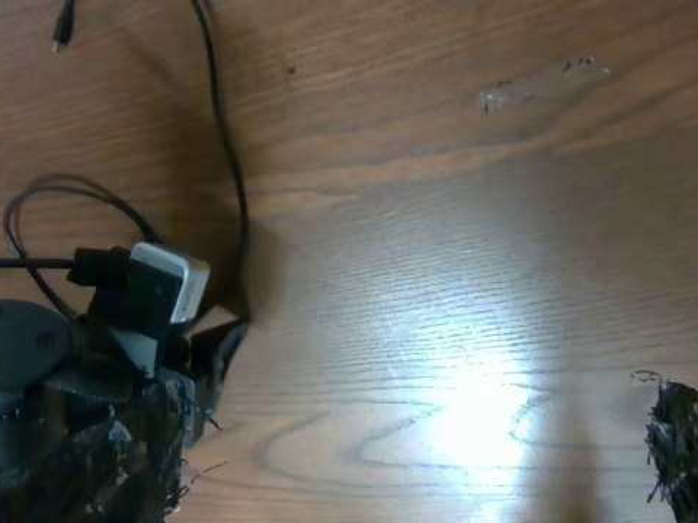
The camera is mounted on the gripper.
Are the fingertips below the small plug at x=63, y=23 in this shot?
yes
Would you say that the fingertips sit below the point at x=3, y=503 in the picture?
no
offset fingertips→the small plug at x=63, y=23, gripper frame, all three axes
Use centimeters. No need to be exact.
26 to the left, 9 up and 32 forward
